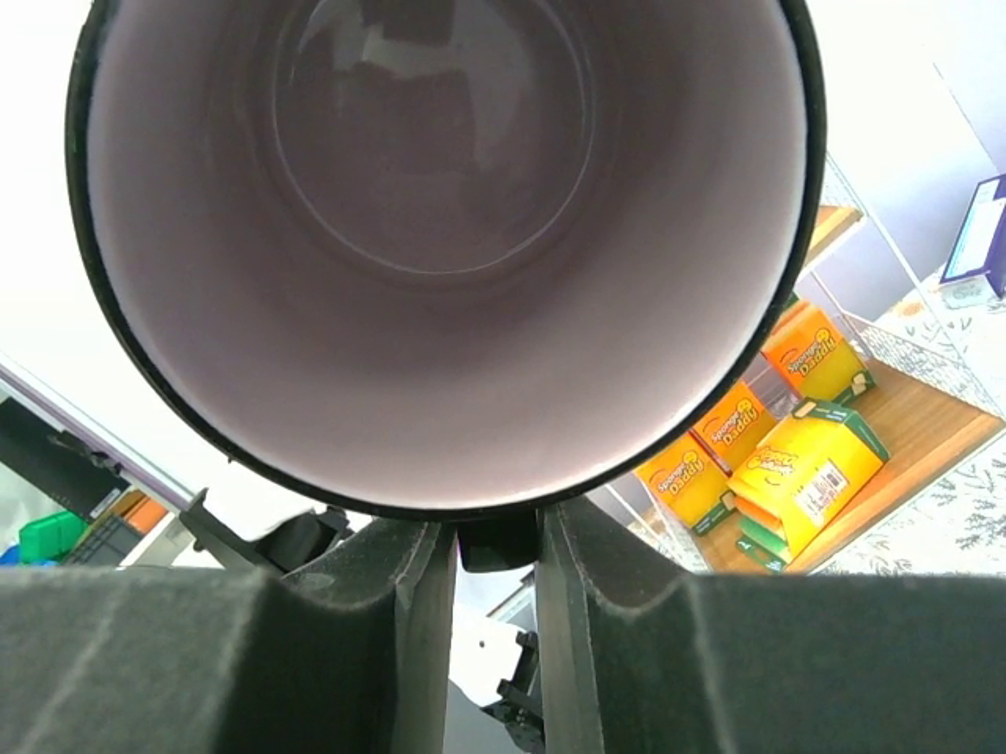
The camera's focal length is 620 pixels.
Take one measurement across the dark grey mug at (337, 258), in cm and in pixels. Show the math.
Actual size ≈ 8.9 cm
Endpoints: (84, 258), (800, 258)
Size in pixels = 800 - 84 = 716 px
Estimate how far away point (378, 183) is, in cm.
12.7
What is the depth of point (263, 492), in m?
0.458
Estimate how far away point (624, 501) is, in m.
0.860
